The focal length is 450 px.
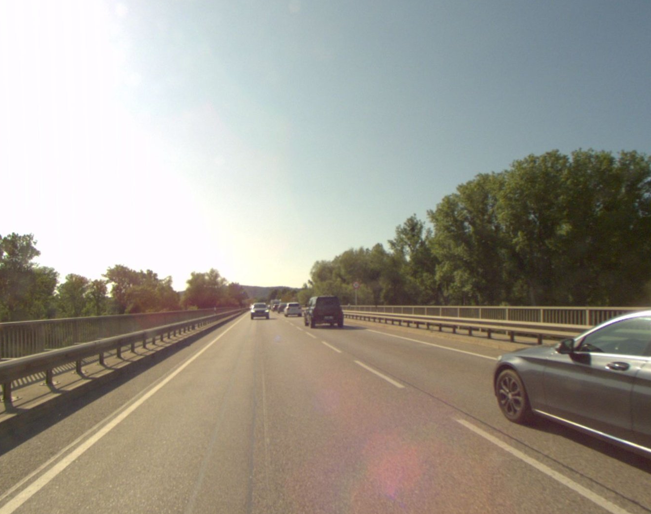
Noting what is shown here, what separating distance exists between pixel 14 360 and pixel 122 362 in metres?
3.17

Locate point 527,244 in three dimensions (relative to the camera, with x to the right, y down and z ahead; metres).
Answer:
(33.89, -1.59, 85.20)

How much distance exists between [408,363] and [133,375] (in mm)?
6831

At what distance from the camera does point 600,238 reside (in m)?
82.2

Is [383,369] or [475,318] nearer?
[383,369]

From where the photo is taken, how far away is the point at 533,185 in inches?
3249

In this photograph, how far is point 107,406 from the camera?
266 inches

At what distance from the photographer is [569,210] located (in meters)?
84.4

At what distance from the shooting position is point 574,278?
281 ft

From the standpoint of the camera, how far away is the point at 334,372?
33.3 feet

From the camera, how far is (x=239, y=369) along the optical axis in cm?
1089

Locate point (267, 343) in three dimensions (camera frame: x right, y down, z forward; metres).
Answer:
(-2.44, 3.48, 17.34)

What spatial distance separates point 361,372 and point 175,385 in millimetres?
4138

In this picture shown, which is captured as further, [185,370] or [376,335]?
[376,335]

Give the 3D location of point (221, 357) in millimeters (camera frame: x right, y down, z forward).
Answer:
(-3334, 3178, 13498)

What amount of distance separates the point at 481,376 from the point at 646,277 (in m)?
86.4

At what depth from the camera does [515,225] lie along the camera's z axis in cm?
8718

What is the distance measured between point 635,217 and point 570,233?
997cm

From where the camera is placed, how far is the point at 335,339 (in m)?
18.8

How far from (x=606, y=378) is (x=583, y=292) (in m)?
93.0

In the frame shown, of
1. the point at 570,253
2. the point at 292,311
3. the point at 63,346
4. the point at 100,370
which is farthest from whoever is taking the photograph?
the point at 570,253

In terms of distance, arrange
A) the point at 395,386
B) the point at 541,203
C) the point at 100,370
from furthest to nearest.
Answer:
the point at 541,203, the point at 100,370, the point at 395,386

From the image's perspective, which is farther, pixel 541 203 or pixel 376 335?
pixel 541 203
